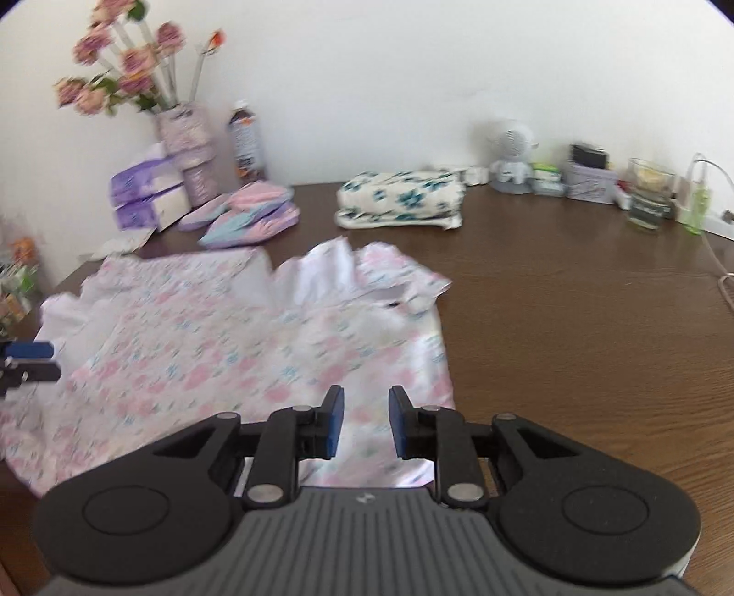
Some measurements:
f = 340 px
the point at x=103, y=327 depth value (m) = 0.323
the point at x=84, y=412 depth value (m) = 0.218
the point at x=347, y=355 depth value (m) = 0.257
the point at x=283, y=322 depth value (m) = 0.302
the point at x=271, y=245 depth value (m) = 0.451
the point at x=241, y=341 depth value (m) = 0.286
